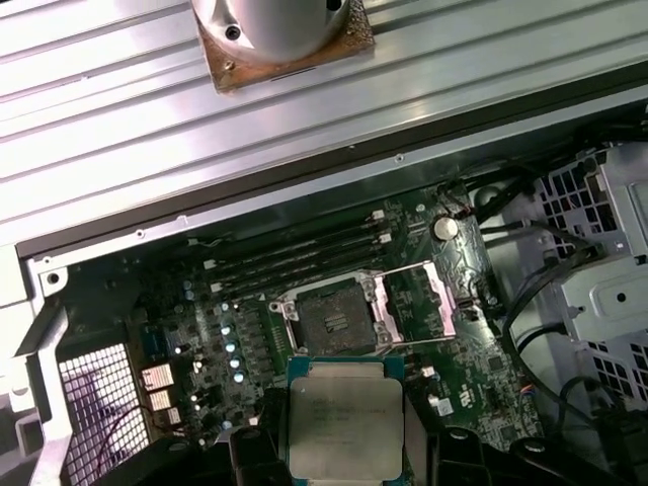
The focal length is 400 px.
I want to know how far the spot at pixel (476,51) is from the camera. No need to be exact.

approximately 38 centimeters

I'd like the distance from the camera to the green motherboard at (204,345). No need to be exact.

approximately 35 centimeters

From this vantage point, how far off is the cpu cover at (415,302)? No need to be exact.

approximately 35 centimeters

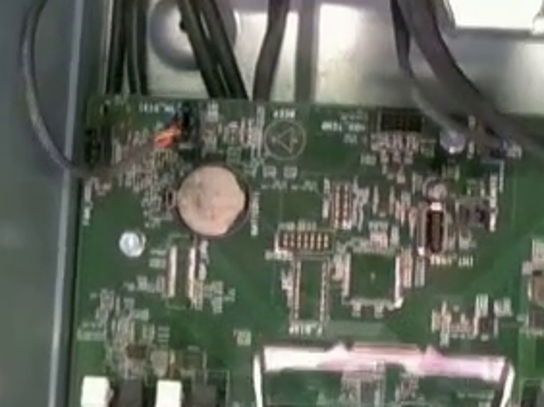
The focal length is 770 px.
I want to know how far the green motherboard at (375,222) is from the camera. No need to be exact.

approximately 23 centimeters

I'd like the distance from the camera to the spot at pixel (417,315). No need to be exact.

approximately 23 centimeters

From this vantage point, how far off is the spot at pixel (292,294)? No need to be exact.

approximately 23 centimeters

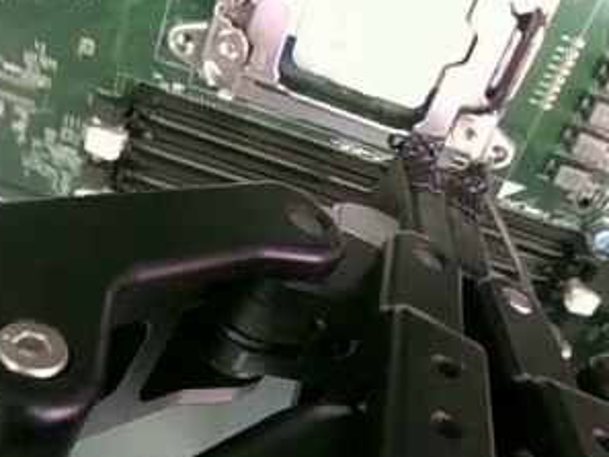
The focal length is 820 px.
I want to know how far the spot at pixel (423,417) is from the camera. No need to be exact.

approximately 8 centimeters

I'd like the distance from the camera to the spot at pixel (519,48). No need to be exact.

approximately 22 centimeters

From this vantage point, how far off is the spot at pixel (111,251)? No need to be exact.

approximately 9 centimeters

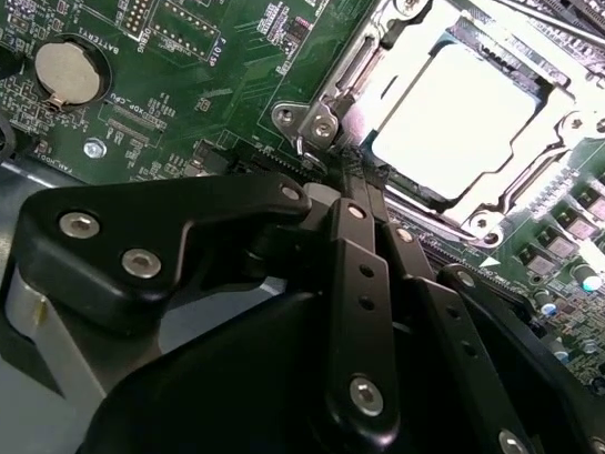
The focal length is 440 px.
I want to know how far the cpu cover at (560,129) is from the camera. No need to be exact.

approximately 14 centimeters

I'd like the distance from the camera to the spot at pixel (366,62). No need to be exact.

approximately 13 centimeters

From this vantage point, how far off is the locking levers at (587,29)? No need to be exact.

approximately 13 centimeters

